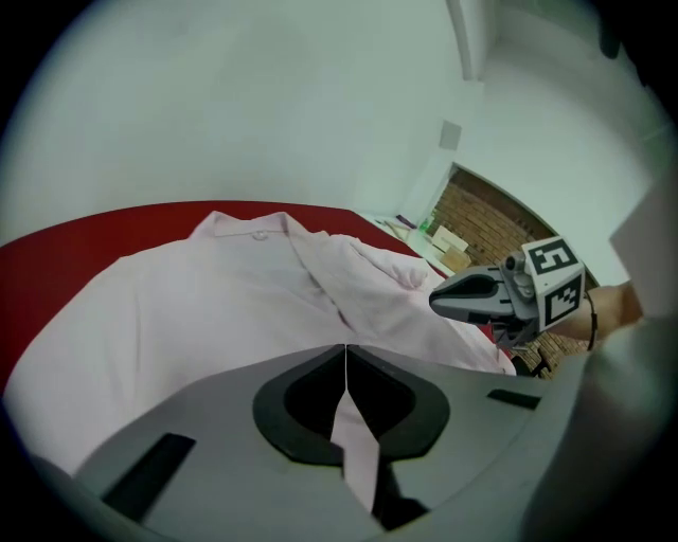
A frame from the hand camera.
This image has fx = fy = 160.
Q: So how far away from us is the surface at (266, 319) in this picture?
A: about 0.142 m
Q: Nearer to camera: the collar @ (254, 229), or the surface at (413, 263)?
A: the collar @ (254, 229)
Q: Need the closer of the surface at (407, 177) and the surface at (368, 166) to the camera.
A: the surface at (368, 166)
